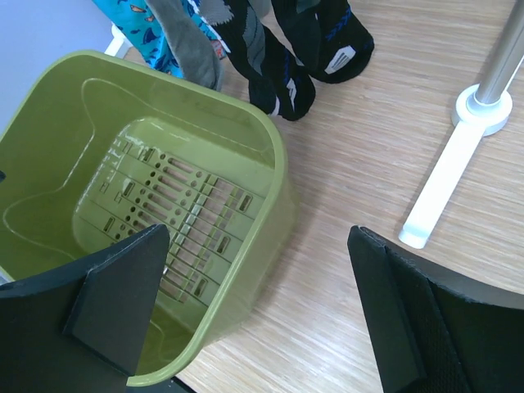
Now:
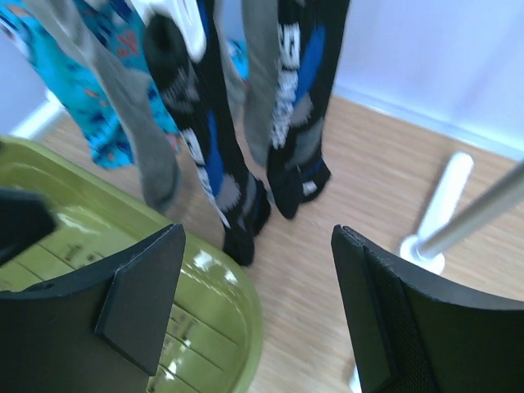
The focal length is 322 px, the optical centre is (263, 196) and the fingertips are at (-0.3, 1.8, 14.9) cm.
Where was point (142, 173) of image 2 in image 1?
[180, 59]
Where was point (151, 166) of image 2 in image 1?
[187, 53]
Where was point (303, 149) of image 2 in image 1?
out of view
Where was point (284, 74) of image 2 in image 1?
out of view
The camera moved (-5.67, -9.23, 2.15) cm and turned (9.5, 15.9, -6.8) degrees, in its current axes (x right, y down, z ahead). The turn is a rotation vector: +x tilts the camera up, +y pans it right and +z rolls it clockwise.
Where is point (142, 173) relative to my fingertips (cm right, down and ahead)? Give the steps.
Match in image 1: (180, 59)
Lens distortion: small
Without the rotation = (180, 59) rotated by (-9.5, -15.9, 6.8) degrees = (99, 93)
Shift in y = 93 - 173 = -80 px
Pixels from centre = 93 - 196 = -103 px
Depth = (focal length * move down - pixels from centre * move ahead) / shift = (322 * (-9.23) - (-103) * 2.15) / (-80) = (-2972.06 - (-221.45)) / (-80) = -2750.61 / (-80) = 34.4 cm
Right of the camera = (x - centre x) * depth / focal length = (142 - 263) * 34.4 / 322 = -12.9 cm
Down from the camera = (y - centre y) * depth / focal length = (173 - 196) * 34.4 / 322 = -2.5 cm
From the fingertips = (right, down, depth) - fingertips = (-12.9, -2.5, 34.4) - (-0.3, 1.8, 14.9) = (-12.6, -4.3, 19.5) cm
Would the fingertips close on that exact spot? no
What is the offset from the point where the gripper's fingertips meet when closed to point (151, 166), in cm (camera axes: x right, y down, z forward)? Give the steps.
Match in image 1: (187, 53)
Lens distortion: small
Without the rotation = (187, 53) rotated by (-9.5, -15.9, 6.8) degrees = (108, 89)
Shift in y = 89 - 166 = -77 px
Pixels from centre = 89 - 196 = -107 px
Depth = (focal length * move down - pixels from centre * move ahead) / shift = (322 * (-9.23) - (-107) * 2.15) / (-77) = (-2972.06 - (-230.05)) / (-77) = -2742.01 / (-77) = 35.6 cm
Right of the camera = (x - centre x) * depth / focal length = (151 - 263) * 35.6 / 322 = -12.4 cm
Down from the camera = (y - centre y) * depth / focal length = (166 - 196) * 35.6 / 322 = -3.3 cm
From the fingertips = (right, down, depth) - fingertips = (-12.4, -3.3, 35.6) - (-0.3, 1.8, 14.9) = (-12.1, -5.1, 20.7) cm
Would the fingertips close on that exact spot? no
